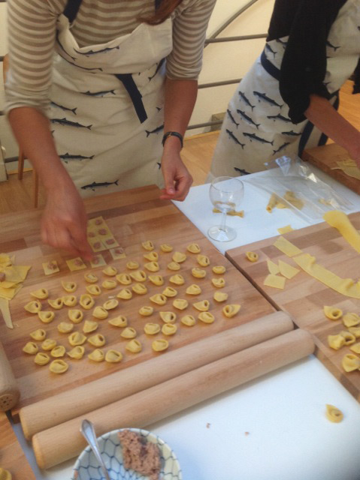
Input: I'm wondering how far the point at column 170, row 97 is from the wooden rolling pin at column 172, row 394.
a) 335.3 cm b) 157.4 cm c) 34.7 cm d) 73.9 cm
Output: d)
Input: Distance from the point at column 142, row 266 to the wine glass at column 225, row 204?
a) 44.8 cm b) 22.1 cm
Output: b)
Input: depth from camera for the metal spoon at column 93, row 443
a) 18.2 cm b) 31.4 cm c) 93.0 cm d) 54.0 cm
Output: c)
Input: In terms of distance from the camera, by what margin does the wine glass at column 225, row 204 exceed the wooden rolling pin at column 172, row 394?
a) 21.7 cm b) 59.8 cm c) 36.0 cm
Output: c)
